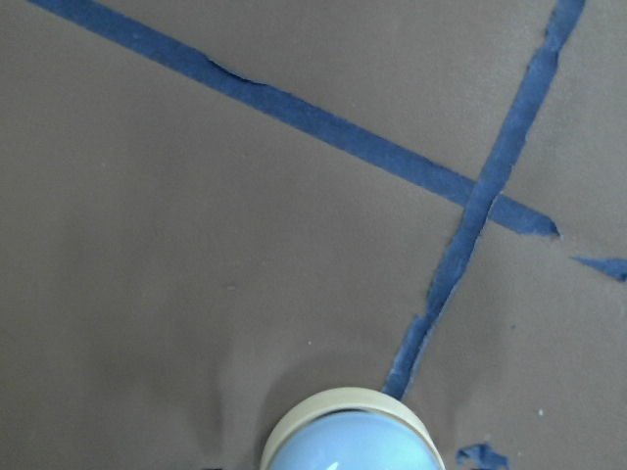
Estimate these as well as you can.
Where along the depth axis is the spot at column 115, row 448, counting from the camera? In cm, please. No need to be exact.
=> 16 centimeters
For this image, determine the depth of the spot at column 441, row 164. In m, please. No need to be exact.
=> 0.16 meters
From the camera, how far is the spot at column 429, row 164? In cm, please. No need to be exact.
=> 16 centimeters
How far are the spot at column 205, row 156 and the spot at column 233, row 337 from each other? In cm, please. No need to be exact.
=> 6 centimeters
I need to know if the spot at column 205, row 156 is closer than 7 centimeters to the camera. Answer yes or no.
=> no
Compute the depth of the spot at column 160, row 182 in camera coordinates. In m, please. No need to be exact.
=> 0.16 meters
